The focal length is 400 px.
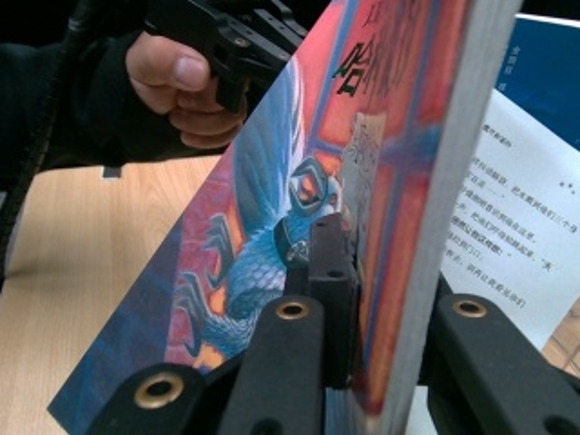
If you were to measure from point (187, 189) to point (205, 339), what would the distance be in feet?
1.20

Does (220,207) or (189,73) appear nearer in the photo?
(220,207)

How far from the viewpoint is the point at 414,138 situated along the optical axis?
2.30 inches

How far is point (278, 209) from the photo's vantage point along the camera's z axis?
0.15 metres

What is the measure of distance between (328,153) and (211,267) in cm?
7.1

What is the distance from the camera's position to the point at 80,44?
0.25m

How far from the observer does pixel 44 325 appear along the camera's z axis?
0.33 m

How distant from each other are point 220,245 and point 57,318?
0.777ft

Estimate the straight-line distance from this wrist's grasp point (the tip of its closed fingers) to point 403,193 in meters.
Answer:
0.05

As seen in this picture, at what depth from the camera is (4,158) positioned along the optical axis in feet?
0.98

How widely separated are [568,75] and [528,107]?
31 millimetres

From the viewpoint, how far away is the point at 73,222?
43.8 centimetres

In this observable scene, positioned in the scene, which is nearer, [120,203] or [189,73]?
[189,73]

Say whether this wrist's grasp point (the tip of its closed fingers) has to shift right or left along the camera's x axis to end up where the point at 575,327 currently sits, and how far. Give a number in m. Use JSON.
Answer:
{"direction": "right", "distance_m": 0.245}

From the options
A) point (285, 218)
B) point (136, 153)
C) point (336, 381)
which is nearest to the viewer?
point (336, 381)

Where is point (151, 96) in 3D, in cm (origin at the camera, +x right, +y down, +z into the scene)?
(-8.2, -7.2, 24.3)

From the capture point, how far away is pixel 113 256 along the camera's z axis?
0.40 meters

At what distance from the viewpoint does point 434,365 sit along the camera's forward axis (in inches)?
2.84

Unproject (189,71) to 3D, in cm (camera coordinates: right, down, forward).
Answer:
(-5.0, -7.4, 20.4)

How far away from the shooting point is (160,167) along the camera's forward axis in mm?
550

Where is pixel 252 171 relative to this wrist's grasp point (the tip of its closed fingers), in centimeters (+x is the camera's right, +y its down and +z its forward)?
(-3.3, -2.5, 4.8)

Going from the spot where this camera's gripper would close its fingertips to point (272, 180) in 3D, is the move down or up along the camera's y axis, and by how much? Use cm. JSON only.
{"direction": "up", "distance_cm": 2.1}

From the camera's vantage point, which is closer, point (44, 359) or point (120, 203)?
point (44, 359)

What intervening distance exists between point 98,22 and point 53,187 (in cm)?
30.3

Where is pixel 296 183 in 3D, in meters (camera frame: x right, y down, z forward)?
(0.003, -0.012, 0.145)

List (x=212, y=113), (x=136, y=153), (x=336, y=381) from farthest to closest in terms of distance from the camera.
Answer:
(x=136, y=153) > (x=212, y=113) > (x=336, y=381)

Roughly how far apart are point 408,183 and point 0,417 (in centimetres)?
31.5
